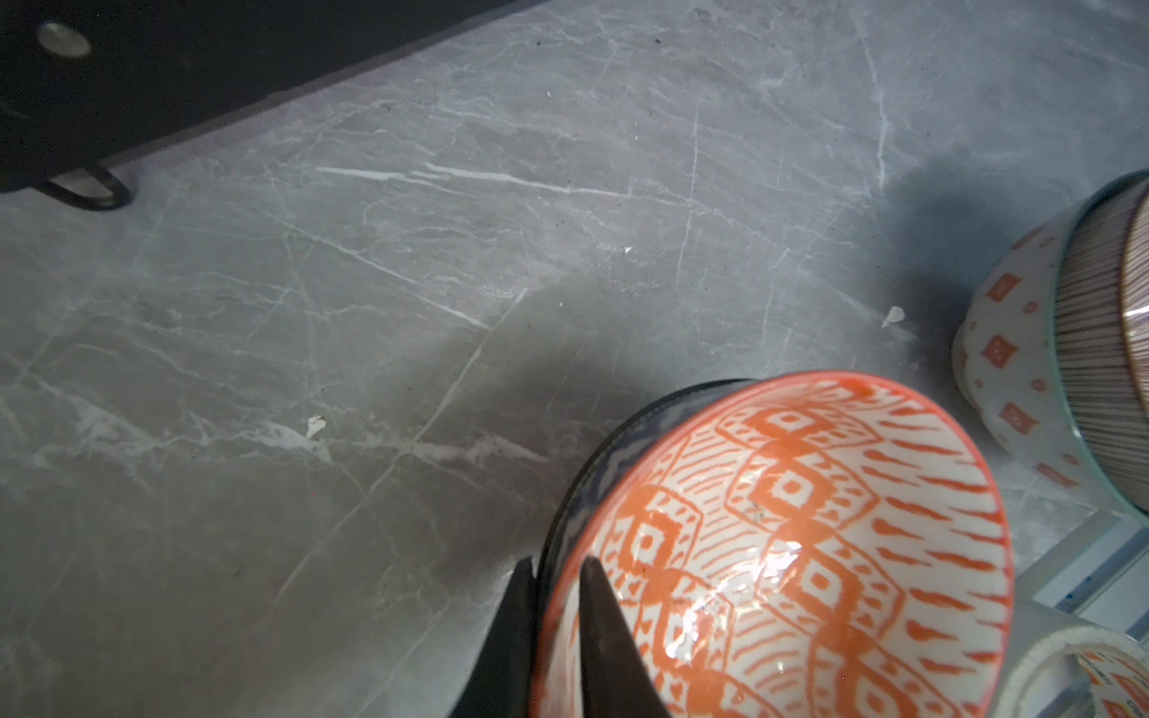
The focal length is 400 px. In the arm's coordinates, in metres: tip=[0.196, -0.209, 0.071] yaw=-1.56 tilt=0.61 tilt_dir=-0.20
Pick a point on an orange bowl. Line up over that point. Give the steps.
Orange bowl: pixel (808, 546)
Spot straight below the gripper: (533, 515)
Error right in the image: about 0.087 m
Error up in the image: about -0.005 m
Image right, in the arm's axes = (cos(yaw), sin(yaw)) = (cos(-1.56), sin(-1.56)) = (0.011, -1.000)
Image up, in the arm's axes = (-sin(yaw), cos(yaw)) = (1.000, 0.011)
Move = error right * image right + error up * image up = 0.087 * (0.011, -1.000) + (-0.005) * (1.000, 0.011) = (-0.004, -0.087) m
Goal = tip + move = (0.196, -0.209) + (-0.004, -0.087) = (0.192, -0.296) m
Length of the move = sqrt((-0.004)^2 + (-0.087)^2) = 0.087 m
Already lined up (within 0.02 m)? 0.087 >= 0.02, so no
